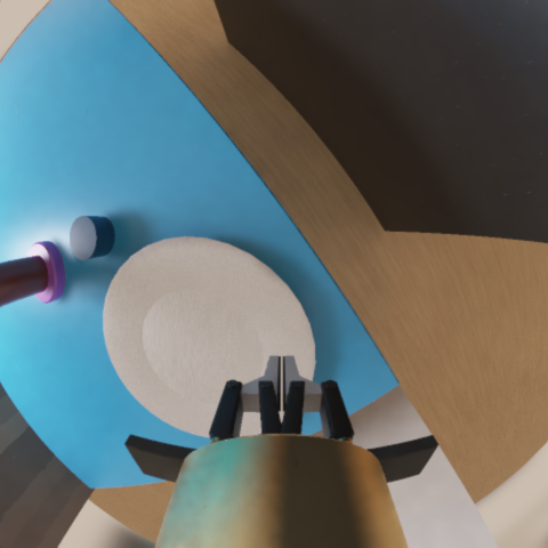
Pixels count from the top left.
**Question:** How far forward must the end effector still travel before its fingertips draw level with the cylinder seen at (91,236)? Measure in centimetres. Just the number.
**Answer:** 9.1

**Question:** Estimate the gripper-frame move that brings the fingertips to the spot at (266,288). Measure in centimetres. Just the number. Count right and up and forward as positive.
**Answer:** [-1.4, 1.3, 10.4]

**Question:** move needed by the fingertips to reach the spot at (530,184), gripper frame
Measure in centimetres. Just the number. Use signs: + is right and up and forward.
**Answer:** [37.2, 16.0, 12.3]

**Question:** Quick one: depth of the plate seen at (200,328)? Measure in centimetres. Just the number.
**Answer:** 24.7

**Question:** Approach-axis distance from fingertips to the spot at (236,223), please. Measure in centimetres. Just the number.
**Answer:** 12.2

